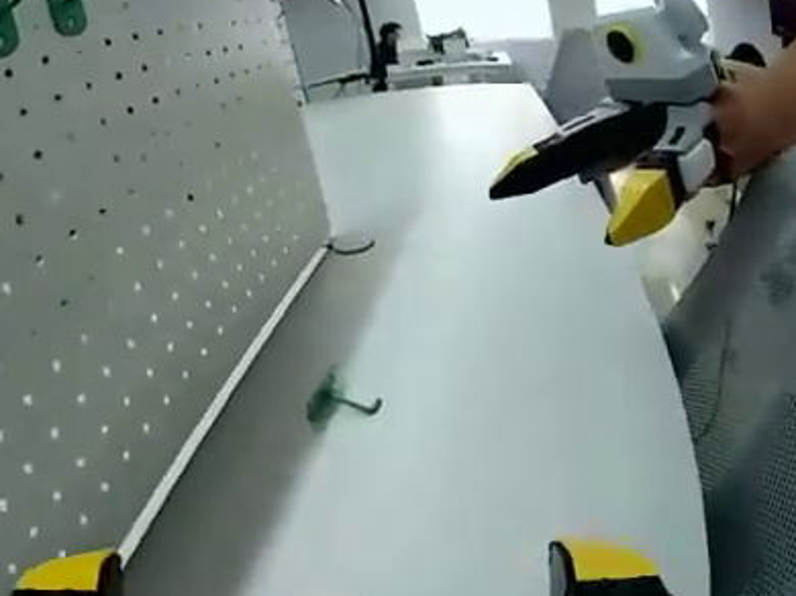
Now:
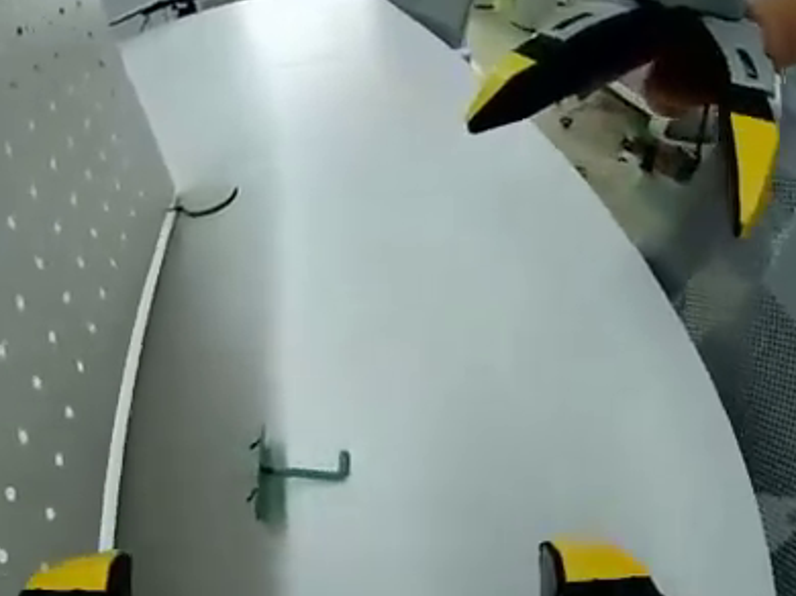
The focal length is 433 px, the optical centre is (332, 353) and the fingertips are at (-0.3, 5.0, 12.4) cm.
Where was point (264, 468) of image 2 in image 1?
[325, 392]
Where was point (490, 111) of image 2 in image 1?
[509, 186]
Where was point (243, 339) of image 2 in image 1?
[344, 331]
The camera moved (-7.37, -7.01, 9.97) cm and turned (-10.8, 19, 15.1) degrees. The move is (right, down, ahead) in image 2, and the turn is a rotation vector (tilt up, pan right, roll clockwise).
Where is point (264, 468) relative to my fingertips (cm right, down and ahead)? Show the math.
Same point in image 1: (325, 392)
Lens distortion: small
Corrected for the turn = (325, 392) rotated by (10.8, -19, -15.1) degrees = (177, 331)
Parallax in y = 331 - 468 = -137 px
Pixels from centre = 331 - 353 = -22 px
Depth = (focal length * move down - pixels from centre * move ahead) / parallax = (433 * (-7.01) - (-22) * 9.97) / (-137) = (-3035.33 - (-219.34)) / (-137) = -2815.99 / (-137) = 20.6 cm
Right of the camera ≈ -3.3 cm
Down from the camera ≈ 5.7 cm
From the fingertips = (right, down, depth) - fingertips = (-3.3, 5.7, 20.6) - (-0.3, 5.0, 12.4) = (-3.0, 0.7, 8.2) cm
Between the fingers? no
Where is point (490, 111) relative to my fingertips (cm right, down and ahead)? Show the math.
Same point in image 1: (509, 186)
Lens distortion: significant, but it mostly cancels in the depth
Corrected for the turn = (509, 186) rotated by (10.8, -19, -15.1) degrees = (306, 74)
Parallax in x = 306 - 490 = -184 px
Pixels from centre = 306 - 332 = -26 px
Depth = (focal length * move right - pixels from centre * move ahead) / parallax = (433 * (-7.37) - (-26) * 9.97) / (-184) = (-3191.21 - (-259.22)) / (-184) = -2931.99 / (-184) = 15.9 cm
Right of the camera ≈ 7.0 cm
Down from the camera ≈ -10.6 cm
From the fingertips = (right, down, depth) - fingertips = (7.0, -10.6, 15.9) - (-0.3, 5.0, 12.4) = (7.3, -15.6, 3.5) cm
Between the fingers? no
